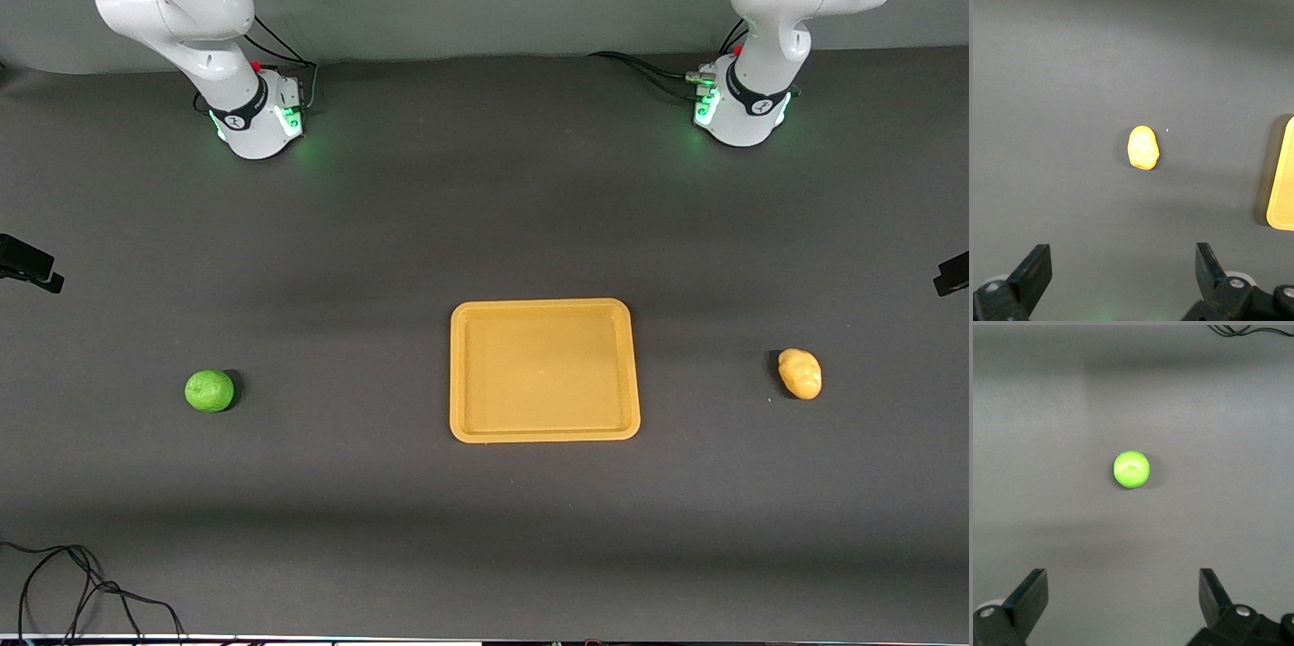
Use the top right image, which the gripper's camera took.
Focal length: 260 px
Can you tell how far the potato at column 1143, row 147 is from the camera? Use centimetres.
Approximately 53.7 centimetres.
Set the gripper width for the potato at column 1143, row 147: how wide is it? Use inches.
Something like 2.6 inches.
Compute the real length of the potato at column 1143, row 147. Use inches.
My estimate is 3.8 inches.
